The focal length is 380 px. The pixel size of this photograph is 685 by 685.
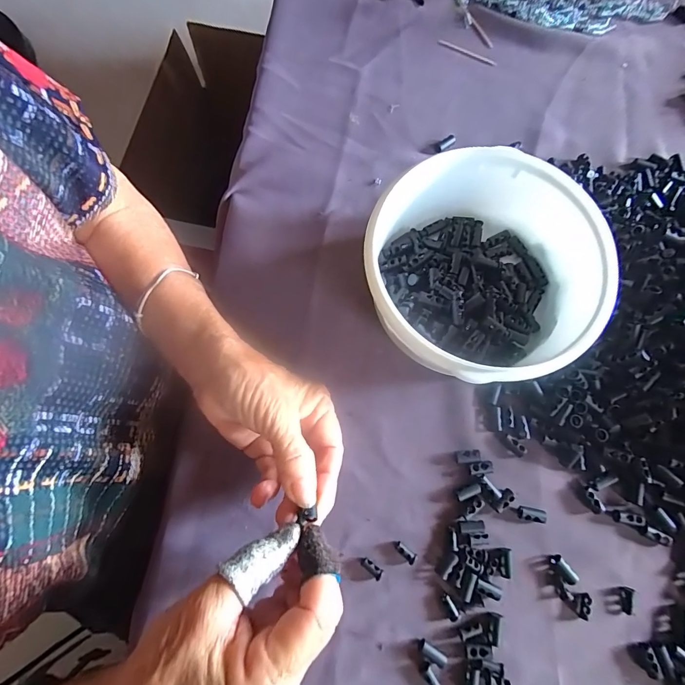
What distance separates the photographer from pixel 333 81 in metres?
0.37

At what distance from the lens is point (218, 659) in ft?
0.58

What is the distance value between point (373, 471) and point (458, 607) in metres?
0.11

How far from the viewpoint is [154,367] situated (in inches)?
11.36

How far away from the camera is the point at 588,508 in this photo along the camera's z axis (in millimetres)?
282

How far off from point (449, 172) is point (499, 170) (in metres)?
0.04

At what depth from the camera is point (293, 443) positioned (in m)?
0.22

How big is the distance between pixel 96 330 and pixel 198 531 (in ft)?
0.52

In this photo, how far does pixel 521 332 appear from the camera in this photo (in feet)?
0.97

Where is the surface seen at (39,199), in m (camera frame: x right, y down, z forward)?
(-0.179, -0.085, 0.224)

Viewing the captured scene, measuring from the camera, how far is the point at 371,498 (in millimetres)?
283

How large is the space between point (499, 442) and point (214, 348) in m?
0.22

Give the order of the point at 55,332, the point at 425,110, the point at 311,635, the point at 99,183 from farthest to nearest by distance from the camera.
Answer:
the point at 425,110 → the point at 99,183 → the point at 55,332 → the point at 311,635

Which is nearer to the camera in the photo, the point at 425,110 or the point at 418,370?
the point at 418,370

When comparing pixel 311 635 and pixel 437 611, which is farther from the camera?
pixel 437 611

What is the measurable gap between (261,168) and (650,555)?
434 millimetres

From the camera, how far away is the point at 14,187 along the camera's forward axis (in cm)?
20.6

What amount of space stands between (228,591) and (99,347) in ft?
0.54

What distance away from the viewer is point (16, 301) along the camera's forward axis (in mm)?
196

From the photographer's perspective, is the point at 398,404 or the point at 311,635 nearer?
the point at 311,635

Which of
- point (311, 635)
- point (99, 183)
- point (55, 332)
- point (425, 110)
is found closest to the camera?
point (311, 635)

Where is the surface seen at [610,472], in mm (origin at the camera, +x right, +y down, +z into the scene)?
(200, 97, 283)

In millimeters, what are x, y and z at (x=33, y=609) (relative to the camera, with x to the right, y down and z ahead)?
(-230, 199, 283)
